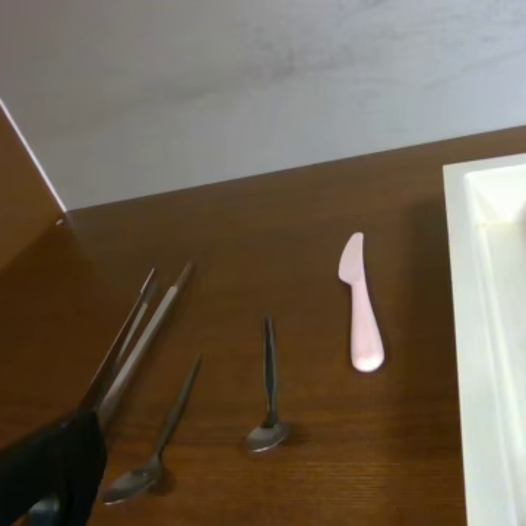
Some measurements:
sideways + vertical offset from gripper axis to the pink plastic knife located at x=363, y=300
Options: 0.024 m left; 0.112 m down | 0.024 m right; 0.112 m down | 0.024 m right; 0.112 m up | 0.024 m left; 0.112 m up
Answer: 0.024 m right; 0.112 m down
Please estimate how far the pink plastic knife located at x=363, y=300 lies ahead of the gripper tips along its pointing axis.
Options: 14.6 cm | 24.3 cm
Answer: 24.3 cm
